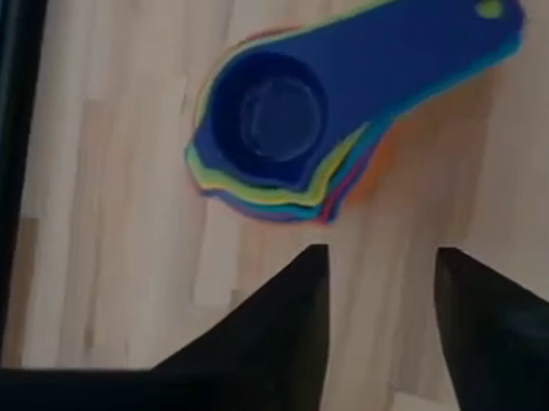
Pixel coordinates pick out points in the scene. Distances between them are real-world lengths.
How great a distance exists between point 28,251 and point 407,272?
0.788 feet

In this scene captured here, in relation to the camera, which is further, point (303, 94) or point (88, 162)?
point (88, 162)

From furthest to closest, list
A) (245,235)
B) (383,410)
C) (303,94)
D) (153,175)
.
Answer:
(153,175)
(245,235)
(383,410)
(303,94)

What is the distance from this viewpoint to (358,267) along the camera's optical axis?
10.42 inches

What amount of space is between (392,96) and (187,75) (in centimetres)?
15.2

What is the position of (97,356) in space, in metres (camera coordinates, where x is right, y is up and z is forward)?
(-0.104, -0.090, 0.334)

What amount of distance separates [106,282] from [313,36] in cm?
20.6

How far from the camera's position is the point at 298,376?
6.9 centimetres

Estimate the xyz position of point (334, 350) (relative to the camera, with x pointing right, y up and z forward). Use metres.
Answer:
(0.032, -0.075, 0.272)

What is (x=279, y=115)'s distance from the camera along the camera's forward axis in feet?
0.709

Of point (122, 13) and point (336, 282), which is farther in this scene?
point (122, 13)

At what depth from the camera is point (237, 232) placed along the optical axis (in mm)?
292

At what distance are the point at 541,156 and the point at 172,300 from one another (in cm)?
21.3

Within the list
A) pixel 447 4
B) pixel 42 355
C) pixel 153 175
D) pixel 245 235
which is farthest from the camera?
pixel 42 355

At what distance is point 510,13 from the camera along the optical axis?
0.585 feet

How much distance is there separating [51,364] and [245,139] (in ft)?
0.724

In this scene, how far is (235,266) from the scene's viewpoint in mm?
294

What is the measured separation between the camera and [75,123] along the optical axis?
33.6 centimetres

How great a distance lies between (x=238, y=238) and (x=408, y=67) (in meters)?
0.144

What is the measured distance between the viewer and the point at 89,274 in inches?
13.16

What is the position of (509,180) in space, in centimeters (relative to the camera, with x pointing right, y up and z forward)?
(11.0, 1.2, 23.3)

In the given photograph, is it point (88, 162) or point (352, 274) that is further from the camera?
point (88, 162)

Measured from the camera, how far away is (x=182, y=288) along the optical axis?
0.308 m
